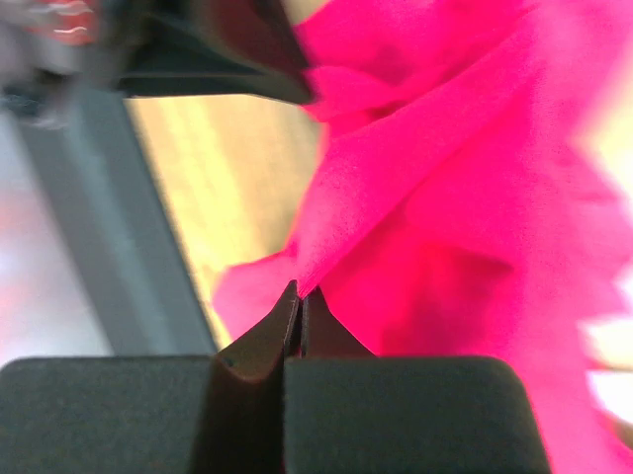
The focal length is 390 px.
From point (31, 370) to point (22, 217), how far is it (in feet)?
1.29

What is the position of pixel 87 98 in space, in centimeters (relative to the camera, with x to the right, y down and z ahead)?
(-16.0, -9.8, 26.5)

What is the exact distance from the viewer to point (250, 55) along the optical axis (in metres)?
0.11

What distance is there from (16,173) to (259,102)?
253mm

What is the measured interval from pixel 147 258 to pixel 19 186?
0.15 m

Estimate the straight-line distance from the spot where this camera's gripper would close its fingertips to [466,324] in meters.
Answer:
0.08

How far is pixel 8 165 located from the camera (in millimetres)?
327

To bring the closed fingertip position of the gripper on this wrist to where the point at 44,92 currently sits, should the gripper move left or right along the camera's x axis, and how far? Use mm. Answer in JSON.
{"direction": "left", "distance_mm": 75}

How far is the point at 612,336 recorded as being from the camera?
0.17 metres

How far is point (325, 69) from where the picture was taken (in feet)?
0.54

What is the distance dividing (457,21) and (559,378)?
16.2cm

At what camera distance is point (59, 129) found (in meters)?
0.29

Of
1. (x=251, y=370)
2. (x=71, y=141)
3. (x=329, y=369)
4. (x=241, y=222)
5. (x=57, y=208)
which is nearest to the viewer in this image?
(x=329, y=369)

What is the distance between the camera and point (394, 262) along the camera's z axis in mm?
182

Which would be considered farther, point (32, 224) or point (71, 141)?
point (32, 224)

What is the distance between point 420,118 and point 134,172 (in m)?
0.21

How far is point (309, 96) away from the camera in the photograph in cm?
15.7

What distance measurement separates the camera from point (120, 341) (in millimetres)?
338

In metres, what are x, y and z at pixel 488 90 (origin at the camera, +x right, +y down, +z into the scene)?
(0.060, -0.053, 0.137)

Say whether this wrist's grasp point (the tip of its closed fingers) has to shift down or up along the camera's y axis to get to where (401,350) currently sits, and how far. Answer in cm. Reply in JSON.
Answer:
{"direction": "down", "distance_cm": 3.4}

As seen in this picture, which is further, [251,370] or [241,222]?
[241,222]

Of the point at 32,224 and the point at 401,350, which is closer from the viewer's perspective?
the point at 401,350

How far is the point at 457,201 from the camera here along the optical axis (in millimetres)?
153

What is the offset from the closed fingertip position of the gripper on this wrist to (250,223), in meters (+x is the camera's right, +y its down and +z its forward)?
(-0.036, -0.029, 0.091)

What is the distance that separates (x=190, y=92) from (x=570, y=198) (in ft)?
0.51

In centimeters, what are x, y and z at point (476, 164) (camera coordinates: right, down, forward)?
(6.0, -2.9, 14.8)

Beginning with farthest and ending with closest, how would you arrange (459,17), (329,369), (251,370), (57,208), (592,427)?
1. (57,208)
2. (592,427)
3. (459,17)
4. (251,370)
5. (329,369)
